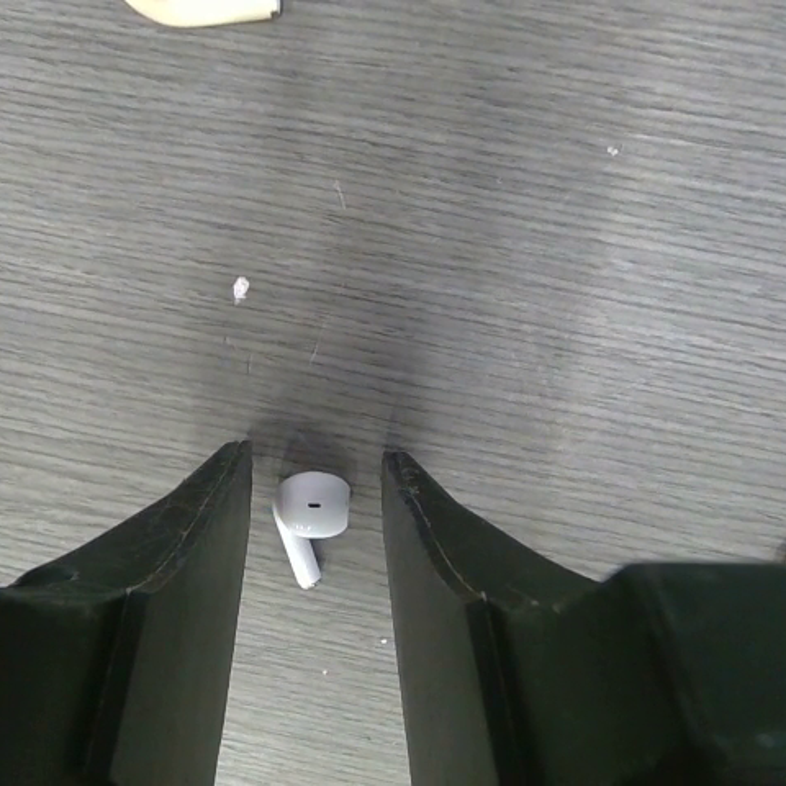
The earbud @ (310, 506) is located 0.9 cm from the end effector's fingertips.
